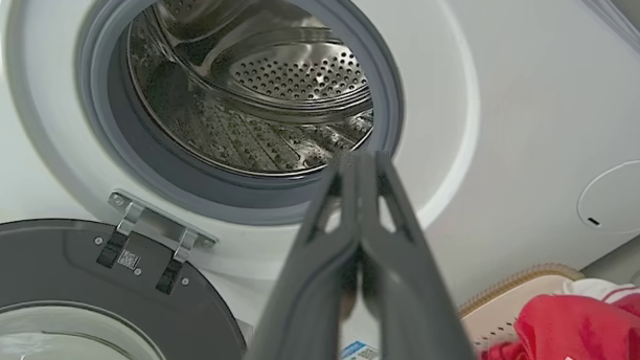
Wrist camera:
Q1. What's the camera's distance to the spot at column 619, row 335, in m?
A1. The camera is 0.378 meters from the spot at column 619, row 335.

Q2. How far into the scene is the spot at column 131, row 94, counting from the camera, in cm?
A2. It's 60.3 centimeters away.

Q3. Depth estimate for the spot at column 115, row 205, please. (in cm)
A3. Roughly 65.2 centimeters from the viewpoint.

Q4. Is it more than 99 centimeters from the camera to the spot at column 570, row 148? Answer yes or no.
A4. no

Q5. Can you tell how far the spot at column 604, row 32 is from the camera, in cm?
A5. I'd say 42.5 centimeters.

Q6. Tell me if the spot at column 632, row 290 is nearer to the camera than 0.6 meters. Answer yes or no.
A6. yes

